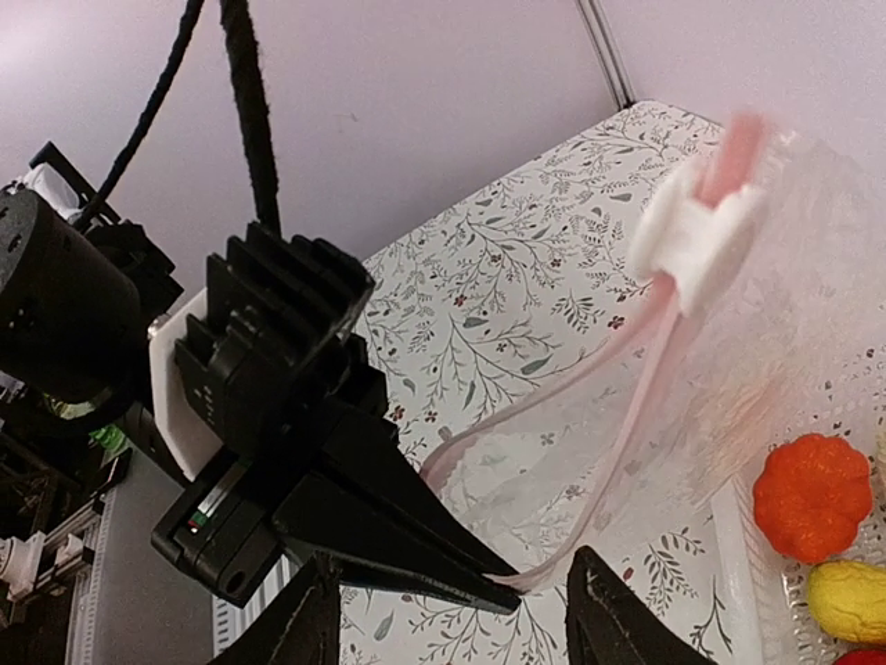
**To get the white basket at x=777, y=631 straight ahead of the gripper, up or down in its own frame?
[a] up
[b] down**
b

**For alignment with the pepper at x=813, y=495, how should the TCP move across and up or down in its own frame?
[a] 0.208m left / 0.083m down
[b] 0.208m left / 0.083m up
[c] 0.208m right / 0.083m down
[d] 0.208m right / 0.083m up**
c

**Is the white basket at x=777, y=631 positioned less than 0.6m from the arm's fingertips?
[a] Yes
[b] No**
a

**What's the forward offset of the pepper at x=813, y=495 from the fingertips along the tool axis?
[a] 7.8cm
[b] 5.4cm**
a

